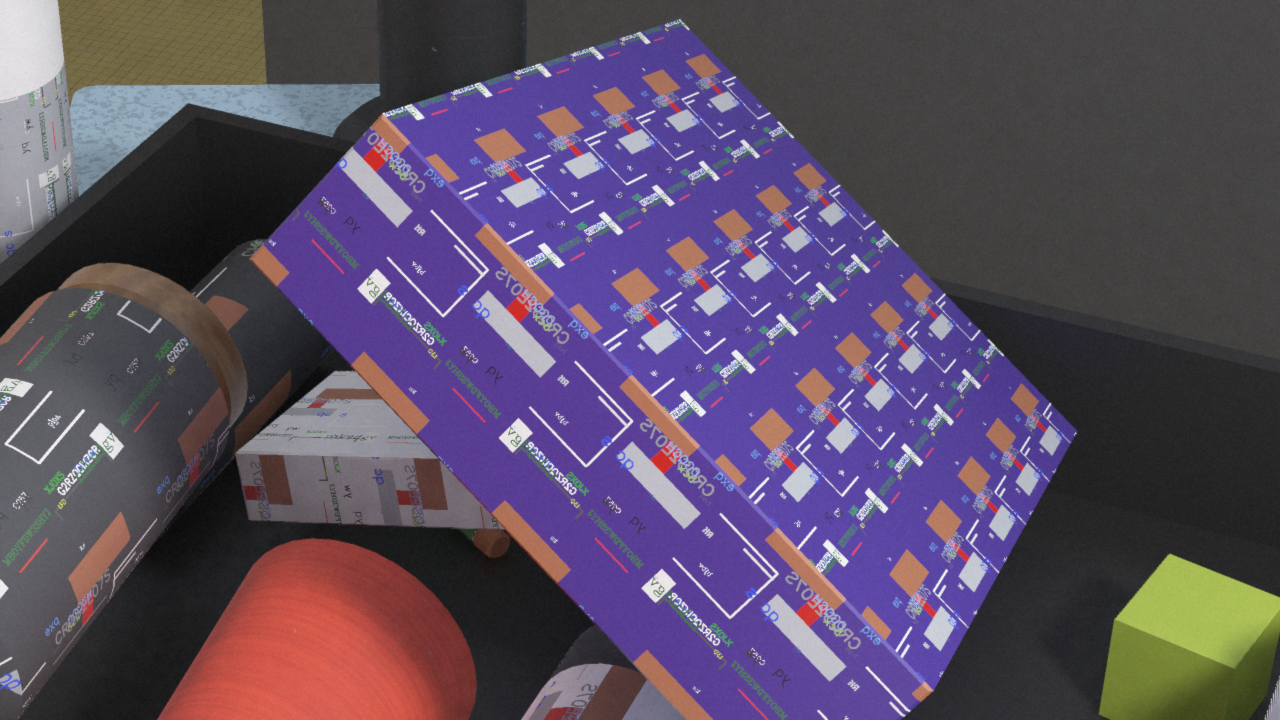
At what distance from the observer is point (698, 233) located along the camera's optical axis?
78.1cm

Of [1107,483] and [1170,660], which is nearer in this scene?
[1170,660]

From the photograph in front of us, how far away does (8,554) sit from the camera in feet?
2.49

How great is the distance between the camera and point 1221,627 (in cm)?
83.8

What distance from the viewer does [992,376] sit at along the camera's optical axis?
2.940 feet

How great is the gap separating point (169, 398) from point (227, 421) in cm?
3.2

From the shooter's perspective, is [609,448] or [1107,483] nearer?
[609,448]

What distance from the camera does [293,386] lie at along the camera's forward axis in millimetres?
971

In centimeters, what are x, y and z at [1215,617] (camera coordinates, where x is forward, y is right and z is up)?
(84.2, 18.2, -8.1)

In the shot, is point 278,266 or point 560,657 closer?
point 278,266

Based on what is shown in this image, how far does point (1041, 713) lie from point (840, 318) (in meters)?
0.15

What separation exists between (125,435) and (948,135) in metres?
0.69

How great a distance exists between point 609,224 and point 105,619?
0.26m

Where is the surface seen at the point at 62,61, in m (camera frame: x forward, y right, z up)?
(0.975, -0.211, 0.109)

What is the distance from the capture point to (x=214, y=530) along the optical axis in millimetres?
931

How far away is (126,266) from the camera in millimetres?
848

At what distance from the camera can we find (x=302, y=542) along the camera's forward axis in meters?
0.80

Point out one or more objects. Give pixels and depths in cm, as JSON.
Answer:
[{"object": "cube", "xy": [1191, 648], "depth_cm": 82.9}, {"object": "box", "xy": [681, 375], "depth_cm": 69.0}]
